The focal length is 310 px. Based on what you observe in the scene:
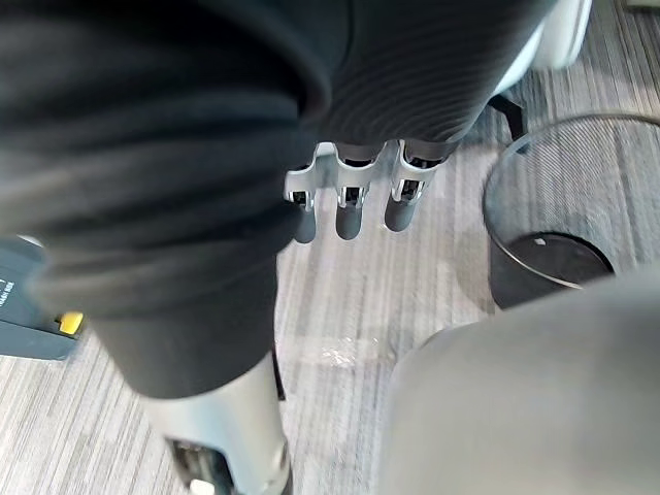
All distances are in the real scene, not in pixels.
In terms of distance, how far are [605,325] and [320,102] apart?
21.2 cm

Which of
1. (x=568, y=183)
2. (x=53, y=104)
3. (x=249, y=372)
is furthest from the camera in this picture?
(x=568, y=183)

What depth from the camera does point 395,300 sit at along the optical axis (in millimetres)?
605

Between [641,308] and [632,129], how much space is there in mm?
595

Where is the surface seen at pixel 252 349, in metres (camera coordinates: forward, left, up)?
(0.065, 0.014, -0.018)

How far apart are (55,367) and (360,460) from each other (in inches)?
38.89

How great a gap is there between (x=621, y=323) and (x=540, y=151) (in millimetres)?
561

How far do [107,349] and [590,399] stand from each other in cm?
21.4

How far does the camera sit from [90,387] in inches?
33.84

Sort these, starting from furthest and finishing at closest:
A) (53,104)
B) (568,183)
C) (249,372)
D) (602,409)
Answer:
(568,183), (602,409), (249,372), (53,104)

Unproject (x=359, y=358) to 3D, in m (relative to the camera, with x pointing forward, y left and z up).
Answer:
(0.589, -0.073, -0.185)

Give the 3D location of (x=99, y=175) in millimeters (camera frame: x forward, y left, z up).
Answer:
(44, 32, 12)

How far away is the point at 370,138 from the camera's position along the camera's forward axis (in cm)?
8.1

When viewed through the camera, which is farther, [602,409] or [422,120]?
[602,409]

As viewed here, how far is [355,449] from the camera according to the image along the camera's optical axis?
1.751 feet

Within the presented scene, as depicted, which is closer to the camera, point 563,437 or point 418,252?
point 563,437

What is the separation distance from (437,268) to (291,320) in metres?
0.323

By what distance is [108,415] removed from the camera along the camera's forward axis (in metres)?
0.795

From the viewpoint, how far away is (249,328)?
0.063m

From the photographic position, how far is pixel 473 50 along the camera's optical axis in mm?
59

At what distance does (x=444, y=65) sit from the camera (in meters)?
0.061

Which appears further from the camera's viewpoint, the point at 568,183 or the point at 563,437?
the point at 568,183

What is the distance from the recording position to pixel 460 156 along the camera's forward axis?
0.675m
